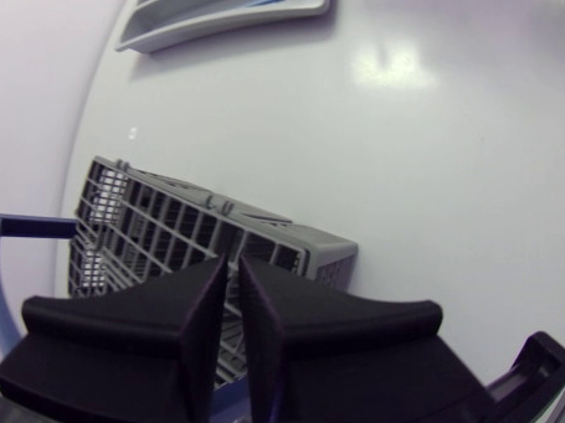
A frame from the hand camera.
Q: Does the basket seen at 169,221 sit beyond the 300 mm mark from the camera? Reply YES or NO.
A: NO.
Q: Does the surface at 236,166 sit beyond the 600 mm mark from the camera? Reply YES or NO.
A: NO.
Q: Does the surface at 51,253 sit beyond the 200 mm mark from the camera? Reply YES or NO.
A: YES.
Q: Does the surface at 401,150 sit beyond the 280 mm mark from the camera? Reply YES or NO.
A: NO.
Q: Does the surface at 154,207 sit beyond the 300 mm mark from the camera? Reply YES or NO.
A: NO.
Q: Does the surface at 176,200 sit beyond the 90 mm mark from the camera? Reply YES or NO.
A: YES.
